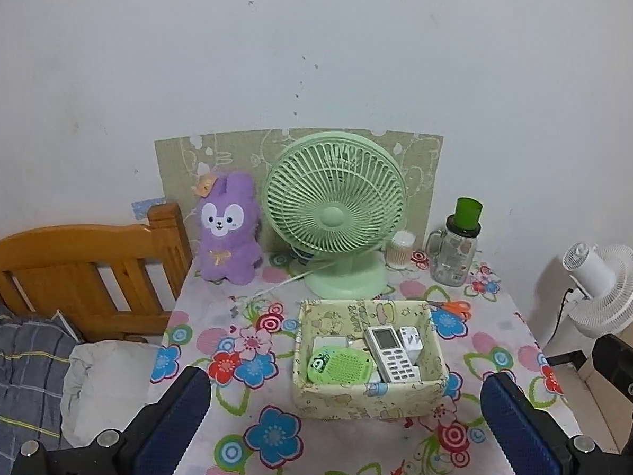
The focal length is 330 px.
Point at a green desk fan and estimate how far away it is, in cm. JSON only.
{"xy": [335, 193], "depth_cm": 43.9}
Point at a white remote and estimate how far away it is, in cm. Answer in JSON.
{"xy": [397, 368], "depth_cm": 44.7}
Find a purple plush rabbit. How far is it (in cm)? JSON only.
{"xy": [229, 213], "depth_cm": 59.6}
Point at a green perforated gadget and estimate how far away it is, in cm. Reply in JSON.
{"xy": [332, 363], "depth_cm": 46.2}
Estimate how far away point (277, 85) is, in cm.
52.0
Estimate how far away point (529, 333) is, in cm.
58.0
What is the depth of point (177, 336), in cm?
53.7
